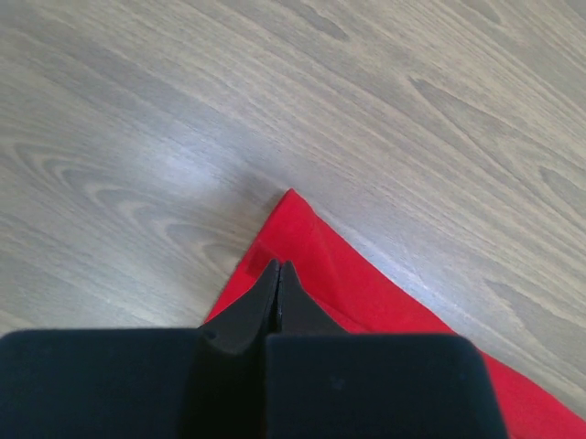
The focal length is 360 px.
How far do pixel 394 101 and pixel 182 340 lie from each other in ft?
0.794

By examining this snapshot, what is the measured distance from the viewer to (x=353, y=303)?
23.9 cm

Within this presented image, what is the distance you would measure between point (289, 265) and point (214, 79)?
0.143m

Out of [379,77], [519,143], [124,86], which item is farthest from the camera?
[519,143]

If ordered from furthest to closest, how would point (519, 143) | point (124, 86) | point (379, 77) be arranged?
point (519, 143), point (379, 77), point (124, 86)

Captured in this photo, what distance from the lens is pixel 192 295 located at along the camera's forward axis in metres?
0.228

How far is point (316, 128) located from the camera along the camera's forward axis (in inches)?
9.23

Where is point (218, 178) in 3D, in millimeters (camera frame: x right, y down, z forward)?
(-48, -28, 226)

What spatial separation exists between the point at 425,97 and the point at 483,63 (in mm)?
52

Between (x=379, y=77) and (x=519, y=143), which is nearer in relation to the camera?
(x=379, y=77)

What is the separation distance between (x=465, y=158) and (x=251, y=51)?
16.5 centimetres

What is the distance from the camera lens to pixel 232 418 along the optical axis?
55 mm

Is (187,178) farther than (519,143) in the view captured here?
No

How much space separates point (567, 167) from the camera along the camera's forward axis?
271 millimetres

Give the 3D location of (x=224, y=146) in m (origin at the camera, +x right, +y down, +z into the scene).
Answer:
(-0.044, -0.048, 0.225)

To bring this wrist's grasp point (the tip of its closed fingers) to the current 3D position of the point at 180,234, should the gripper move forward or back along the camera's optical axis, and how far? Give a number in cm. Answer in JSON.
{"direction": "forward", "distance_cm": 7.5}

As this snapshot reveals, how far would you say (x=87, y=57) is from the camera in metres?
0.207

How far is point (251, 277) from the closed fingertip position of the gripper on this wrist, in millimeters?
89

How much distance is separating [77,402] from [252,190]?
0.204 metres

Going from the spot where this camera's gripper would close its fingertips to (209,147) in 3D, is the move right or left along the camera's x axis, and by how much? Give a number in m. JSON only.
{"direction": "left", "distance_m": 0.047}

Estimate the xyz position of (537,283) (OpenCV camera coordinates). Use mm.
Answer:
(187, 46, 274)

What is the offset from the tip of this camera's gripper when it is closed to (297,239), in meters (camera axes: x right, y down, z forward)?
(0.007, -0.009, 0.080)

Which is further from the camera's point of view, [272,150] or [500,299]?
[500,299]

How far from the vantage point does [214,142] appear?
22.4 centimetres

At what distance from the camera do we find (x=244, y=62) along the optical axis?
0.733ft

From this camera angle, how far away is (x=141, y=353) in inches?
1.26

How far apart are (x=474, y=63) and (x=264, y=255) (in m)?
0.200
